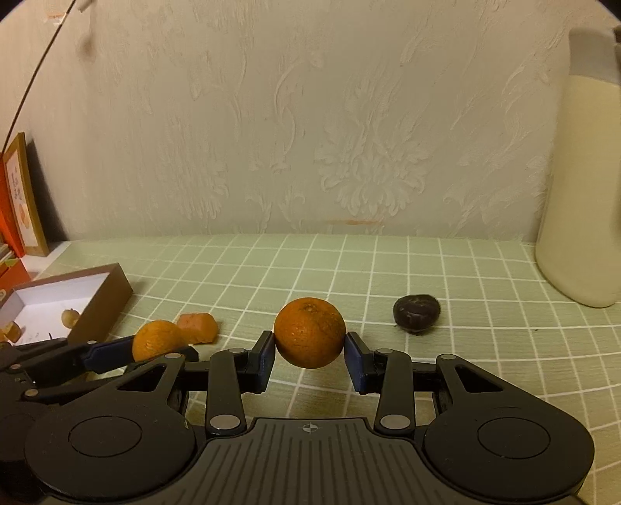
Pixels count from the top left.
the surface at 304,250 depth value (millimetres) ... 343
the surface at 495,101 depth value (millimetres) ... 235
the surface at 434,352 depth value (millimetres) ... 205
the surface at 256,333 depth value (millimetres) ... 251
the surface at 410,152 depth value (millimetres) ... 305
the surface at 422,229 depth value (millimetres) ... 357
